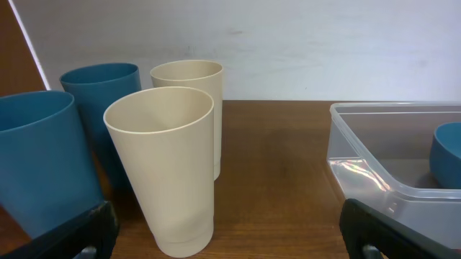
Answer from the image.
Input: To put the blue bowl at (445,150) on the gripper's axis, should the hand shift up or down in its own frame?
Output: down
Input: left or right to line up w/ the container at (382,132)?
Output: right
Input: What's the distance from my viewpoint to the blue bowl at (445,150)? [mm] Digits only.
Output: 287
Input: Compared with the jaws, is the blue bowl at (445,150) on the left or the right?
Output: right
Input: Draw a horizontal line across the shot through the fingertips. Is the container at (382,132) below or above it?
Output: above
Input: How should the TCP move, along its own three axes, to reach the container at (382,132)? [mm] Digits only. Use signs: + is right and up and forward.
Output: (242, -95, 264)
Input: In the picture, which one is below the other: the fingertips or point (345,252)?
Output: point (345,252)
